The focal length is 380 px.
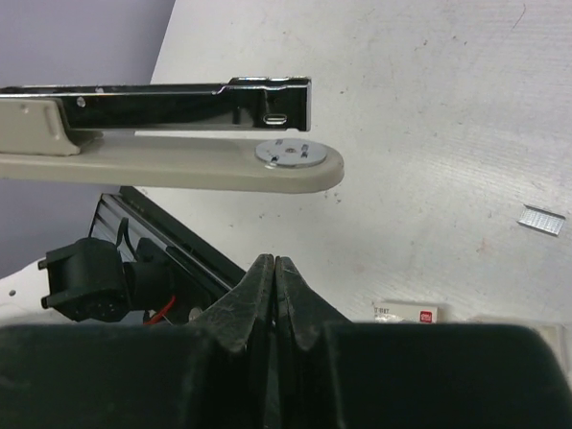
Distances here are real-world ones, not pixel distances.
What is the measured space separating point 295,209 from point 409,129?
13.6 cm

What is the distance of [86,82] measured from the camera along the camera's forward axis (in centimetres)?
62.7

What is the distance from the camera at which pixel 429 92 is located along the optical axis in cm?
31.1

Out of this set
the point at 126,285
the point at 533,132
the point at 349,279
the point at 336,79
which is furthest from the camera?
the point at 126,285

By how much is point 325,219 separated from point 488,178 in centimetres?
14.4

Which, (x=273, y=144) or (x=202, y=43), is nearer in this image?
(x=273, y=144)

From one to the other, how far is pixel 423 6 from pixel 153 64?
524 mm

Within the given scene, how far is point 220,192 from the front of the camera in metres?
0.477

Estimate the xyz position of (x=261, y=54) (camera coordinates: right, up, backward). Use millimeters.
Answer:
(-30, 195, -458)

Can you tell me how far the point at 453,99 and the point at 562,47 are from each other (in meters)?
0.073

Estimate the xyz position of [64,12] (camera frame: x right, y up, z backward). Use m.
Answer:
(-0.343, 0.312, -0.575)

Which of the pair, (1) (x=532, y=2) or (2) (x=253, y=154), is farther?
(1) (x=532, y=2)

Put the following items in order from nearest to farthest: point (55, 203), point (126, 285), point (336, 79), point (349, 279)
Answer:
point (349, 279) → point (336, 79) → point (126, 285) → point (55, 203)

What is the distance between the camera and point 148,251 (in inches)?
21.89

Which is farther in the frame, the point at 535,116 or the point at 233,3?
the point at 233,3

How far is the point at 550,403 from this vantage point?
0.030m

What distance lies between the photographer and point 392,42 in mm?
340

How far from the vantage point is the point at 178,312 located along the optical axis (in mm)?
485

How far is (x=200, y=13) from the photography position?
22.25 inches

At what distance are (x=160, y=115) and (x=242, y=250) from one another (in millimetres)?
304

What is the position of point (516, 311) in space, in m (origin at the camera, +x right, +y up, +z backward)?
(0.153, -0.064, -0.250)

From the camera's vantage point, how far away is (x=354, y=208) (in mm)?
344
